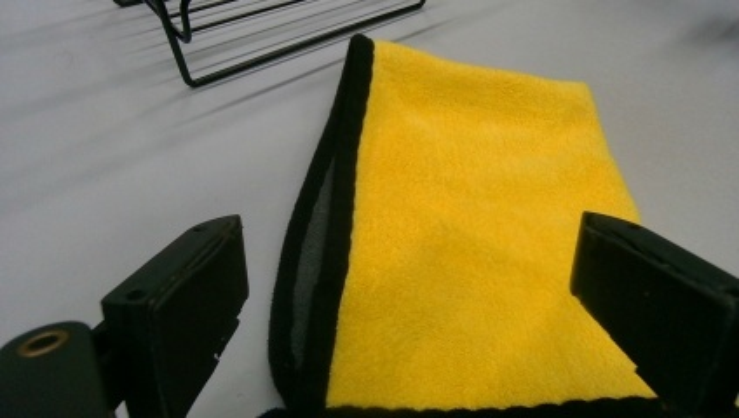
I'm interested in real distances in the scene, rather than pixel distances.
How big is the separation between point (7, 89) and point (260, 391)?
0.213m

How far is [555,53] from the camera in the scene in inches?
11.37

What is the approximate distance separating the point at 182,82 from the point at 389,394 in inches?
7.98

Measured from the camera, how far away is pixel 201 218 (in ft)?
0.553

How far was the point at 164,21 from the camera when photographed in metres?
0.183

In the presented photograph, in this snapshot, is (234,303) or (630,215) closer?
(234,303)

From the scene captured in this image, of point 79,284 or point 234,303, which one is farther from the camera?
point 79,284

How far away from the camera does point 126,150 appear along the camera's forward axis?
0.187 meters

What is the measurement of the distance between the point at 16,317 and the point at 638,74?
39.1 cm

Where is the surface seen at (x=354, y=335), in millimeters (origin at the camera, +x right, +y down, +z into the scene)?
(-6, 47, 140)

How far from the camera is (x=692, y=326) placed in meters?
0.064

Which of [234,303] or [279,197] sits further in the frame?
[279,197]

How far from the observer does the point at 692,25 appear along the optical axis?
1.128 feet

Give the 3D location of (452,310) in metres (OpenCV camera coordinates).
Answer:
(0.032, 0.040, 0.148)

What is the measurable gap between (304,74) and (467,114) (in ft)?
0.350

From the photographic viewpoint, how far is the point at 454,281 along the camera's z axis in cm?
15.5

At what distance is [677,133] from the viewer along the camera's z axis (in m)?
0.246

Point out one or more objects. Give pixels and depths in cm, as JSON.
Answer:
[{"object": "cloth", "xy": [471, 253], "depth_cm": 16.2}]
